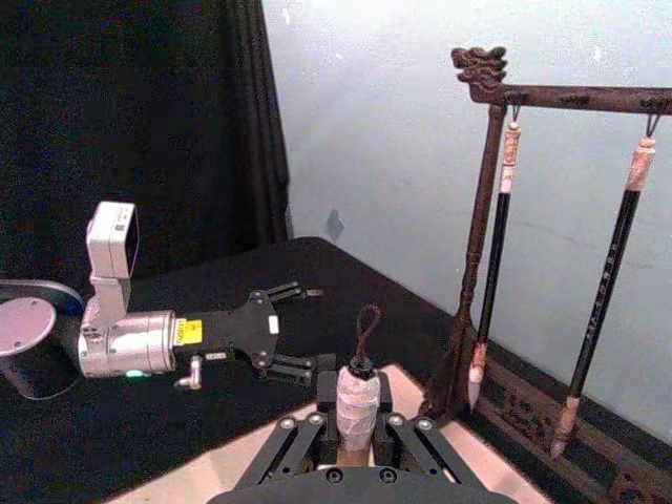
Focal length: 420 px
Operator: Depth estimate for the spot at pixel (169, 204), please. I need it in inches. Answer in JSON.
Robot: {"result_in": 34.8}
Operator: The spot at pixel (63, 395) and the spot at pixel (191, 194): which is further from the camera? Answer in JSON.
Robot: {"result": "spot at pixel (191, 194)"}
Operator: Is the distance from the camera to the spot at pixel (361, 303) smaller than the distance from the camera to the spot at pixel (610, 361)? Answer in JSON.
Robot: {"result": false}
Operator: Say whether the spot at pixel (475, 221) is located less than 8 inches from the camera that shot this. Answer in JSON.
Robot: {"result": false}
Operator: Checking: how far is the spot at pixel (114, 81) from my camera right now? I need it in inches. Answer in JSON.
Robot: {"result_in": 29.7}
Operator: Length of the straight line joining the spot at pixel (361, 303) and the spot at pixel (610, 361)? I need it in inches. Answer in JSON.
Robot: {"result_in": 13.5}
